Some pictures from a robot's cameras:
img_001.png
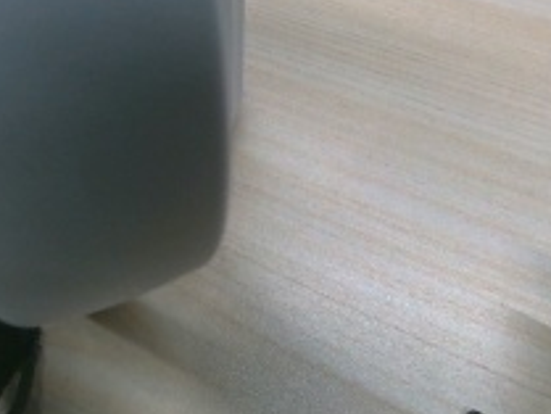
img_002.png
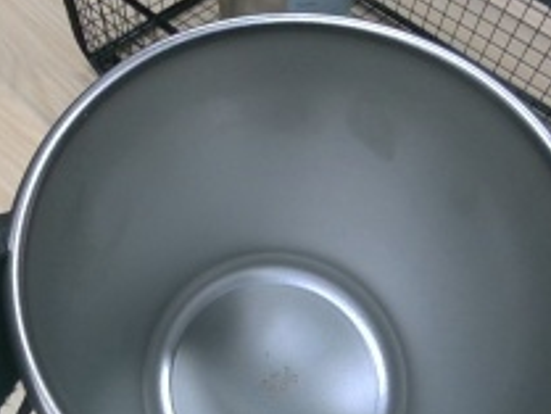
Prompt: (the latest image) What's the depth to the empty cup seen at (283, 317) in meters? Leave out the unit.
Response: 0.129

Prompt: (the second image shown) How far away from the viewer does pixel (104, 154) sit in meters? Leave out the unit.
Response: 0.096

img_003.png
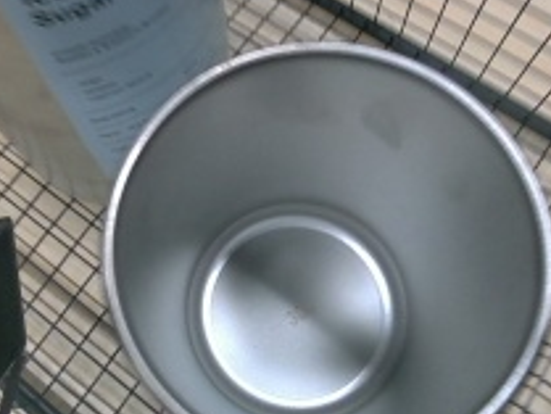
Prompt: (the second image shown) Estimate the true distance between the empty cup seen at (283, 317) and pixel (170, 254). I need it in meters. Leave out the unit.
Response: 0.030

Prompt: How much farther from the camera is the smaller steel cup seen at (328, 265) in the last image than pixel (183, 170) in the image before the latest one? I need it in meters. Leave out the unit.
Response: 0.023

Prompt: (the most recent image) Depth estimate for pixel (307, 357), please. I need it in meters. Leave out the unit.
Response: 0.126

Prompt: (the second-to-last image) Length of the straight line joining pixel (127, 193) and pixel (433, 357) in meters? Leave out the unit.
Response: 0.065

